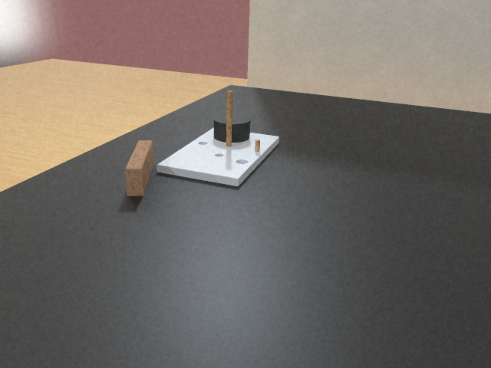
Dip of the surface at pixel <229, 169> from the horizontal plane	0 degrees
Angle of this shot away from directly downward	66 degrees
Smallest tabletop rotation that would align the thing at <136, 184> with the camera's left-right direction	86 degrees
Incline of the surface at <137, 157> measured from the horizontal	0 degrees
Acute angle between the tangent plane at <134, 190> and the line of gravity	0 degrees
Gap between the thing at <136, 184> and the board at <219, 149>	0.6 centimeters
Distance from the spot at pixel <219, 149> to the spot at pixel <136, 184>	13.3 centimeters
